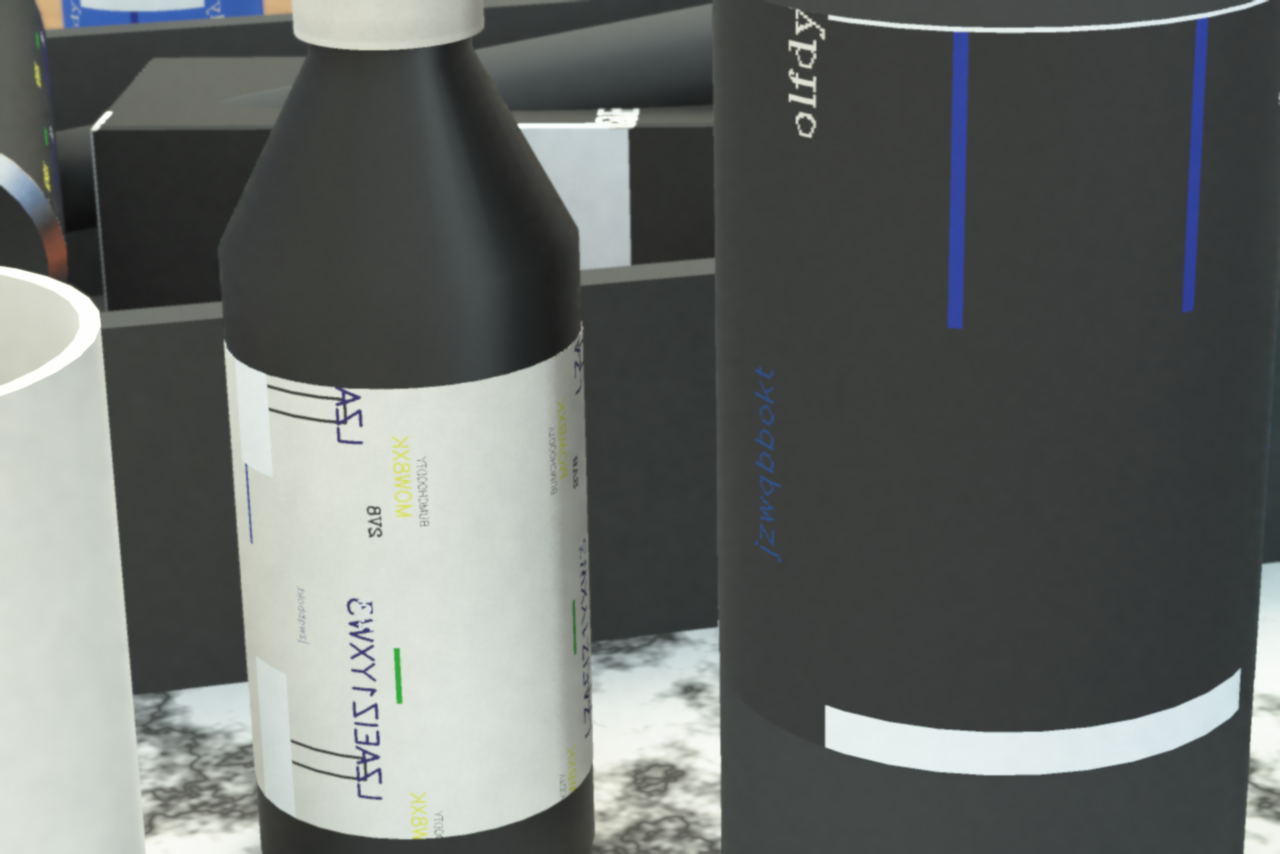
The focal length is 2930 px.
which farther the bottle at x=409, y=454 vs point x=713, y=634: Point x=713, y=634
point x=713, y=634 to the bottle at x=409, y=454 dist: 147 mm
deeper object, point x=209, y=485 vs point x=762, y=115: Point x=209, y=485
measured depth of point x=397, y=820: 480 mm
point x=1012, y=650 distance to camera: 437 mm
